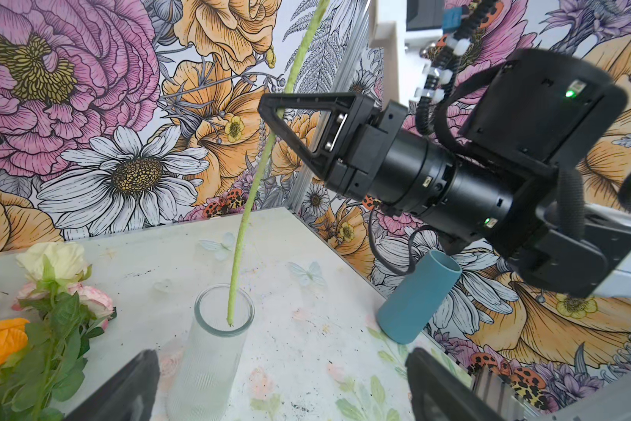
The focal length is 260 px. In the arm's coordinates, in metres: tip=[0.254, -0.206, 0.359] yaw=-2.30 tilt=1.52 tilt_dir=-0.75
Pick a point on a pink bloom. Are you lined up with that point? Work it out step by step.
Pink bloom: at (94, 298)
Spot straight below the gripper: below the image
Error right in the image ~ -0.206 m
Error up in the image ~ 0.233 m
Image right, in the arm's axes = (cos(yaw), sin(yaw)) = (cos(-2.30), sin(-2.30)) = (-0.666, -0.746)
Image up, in the arm's axes = (-sin(yaw), cos(yaw)) = (0.746, -0.666)
Move = error right * image right + error up * image up = -0.206 * (-0.666, -0.746) + 0.233 * (0.746, -0.666) = (0.311, -0.002) m
New position = tip + move = (0.254, -0.206) + (0.311, -0.002) = (0.565, -0.208) m
Length of the move = sqrt(0.311**2 + (-0.002)**2) = 0.311 m
Lined up (within 0.02 m)? 0.311 >= 0.02, so no
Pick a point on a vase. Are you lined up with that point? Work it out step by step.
Vase: at (198, 397)
Spot straight below the gripper: below the image
Error right in the image ~ -0.019 m
Error up in the image ~ 0.117 m
Image right, in the arm's axes = (cos(yaw), sin(yaw)) = (cos(-2.30), sin(-2.30)) = (-0.666, -0.746)
Image up, in the arm's axes = (-sin(yaw), cos(yaw)) = (0.746, -0.666)
Move = error right * image right + error up * image up = -0.019 * (-0.666, -0.746) + 0.117 * (0.746, -0.666) = (0.100, -0.064) m
New position = tip + move = (0.254, -0.206) + (0.100, -0.064) = (0.354, -0.270) m
Length of the move = sqrt(0.100**2 + (-0.064)**2) = 0.119 m
Lined up (within 0.02 m)? 0.119 >= 0.02, so no
